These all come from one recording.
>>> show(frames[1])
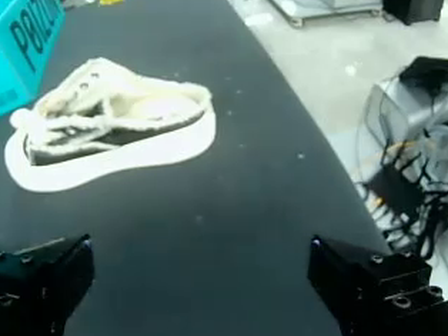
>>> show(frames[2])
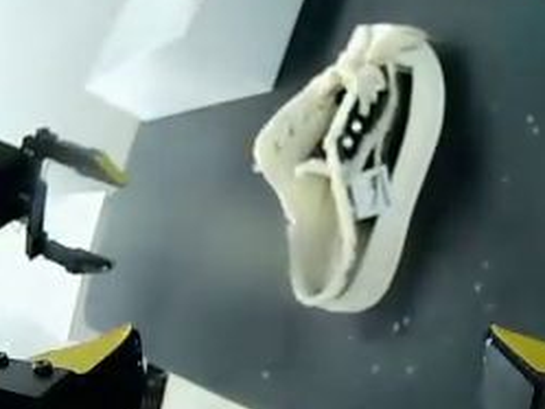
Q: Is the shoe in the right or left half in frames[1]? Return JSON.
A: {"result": "left"}
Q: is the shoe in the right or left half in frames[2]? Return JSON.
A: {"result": "right"}
